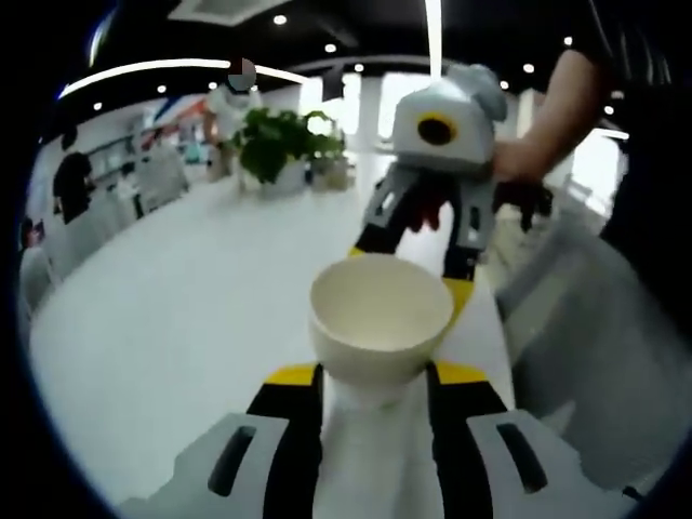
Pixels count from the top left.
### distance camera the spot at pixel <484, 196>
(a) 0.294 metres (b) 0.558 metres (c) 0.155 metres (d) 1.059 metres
c

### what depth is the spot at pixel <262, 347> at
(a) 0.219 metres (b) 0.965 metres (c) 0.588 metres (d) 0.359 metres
a

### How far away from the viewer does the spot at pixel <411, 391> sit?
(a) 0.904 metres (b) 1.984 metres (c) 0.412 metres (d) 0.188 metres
d

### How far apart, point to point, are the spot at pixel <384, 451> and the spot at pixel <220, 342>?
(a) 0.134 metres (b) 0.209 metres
b

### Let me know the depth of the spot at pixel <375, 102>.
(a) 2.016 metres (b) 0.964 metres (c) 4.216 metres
c

